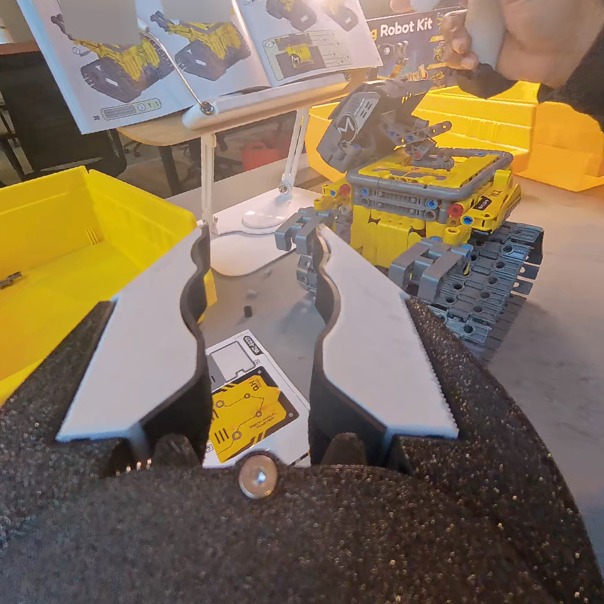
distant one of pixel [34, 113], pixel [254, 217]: Pixel [34, 113].
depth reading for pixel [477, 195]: 21 cm.
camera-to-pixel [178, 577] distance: 5 cm.
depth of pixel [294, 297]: 32 cm.
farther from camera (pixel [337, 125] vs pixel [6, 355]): Pixel [6, 355].
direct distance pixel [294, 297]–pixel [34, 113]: 196 cm.
